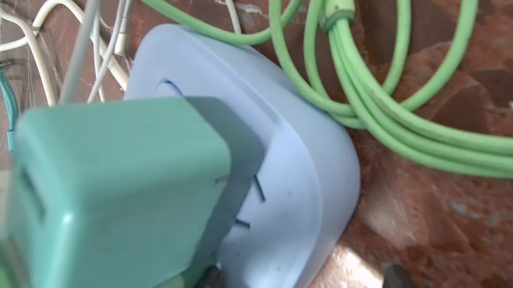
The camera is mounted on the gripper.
Operator: tool tip to the teal plug located at x=132, y=175, distance please
In centimeters, please. Round it.
Robot: 6 centimetres
